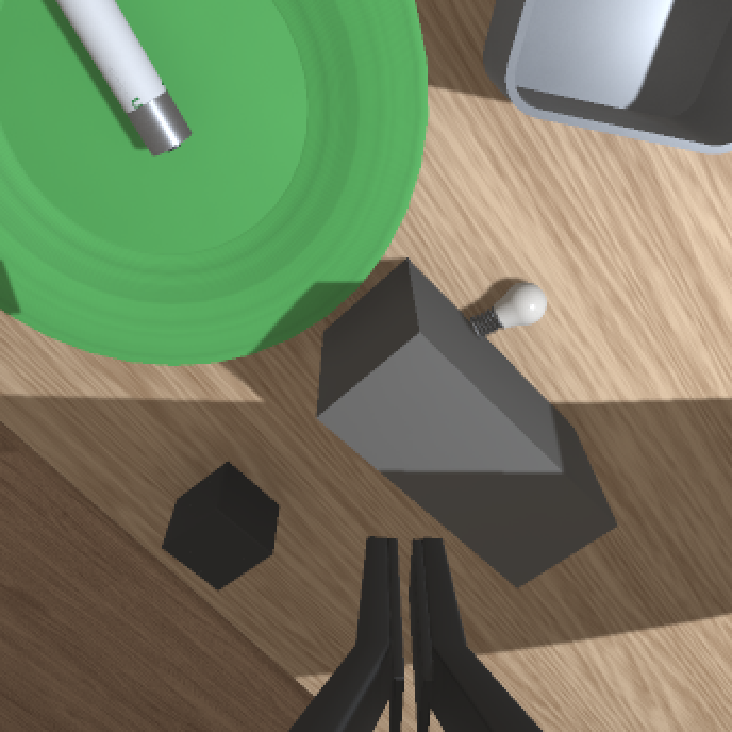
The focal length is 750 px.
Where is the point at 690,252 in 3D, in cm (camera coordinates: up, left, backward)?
(5.0, -14.4, -34.0)

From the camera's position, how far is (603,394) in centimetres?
37.5

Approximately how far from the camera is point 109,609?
1599mm

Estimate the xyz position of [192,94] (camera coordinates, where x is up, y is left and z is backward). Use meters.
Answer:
(0.108, 0.069, -0.300)

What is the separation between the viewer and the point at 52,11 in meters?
0.284

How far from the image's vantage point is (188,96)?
30.0 centimetres

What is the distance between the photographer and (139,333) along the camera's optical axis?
33.5cm

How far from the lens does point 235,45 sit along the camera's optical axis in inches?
11.47

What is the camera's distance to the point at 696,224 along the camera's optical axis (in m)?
0.333

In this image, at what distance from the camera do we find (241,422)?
14.98 inches
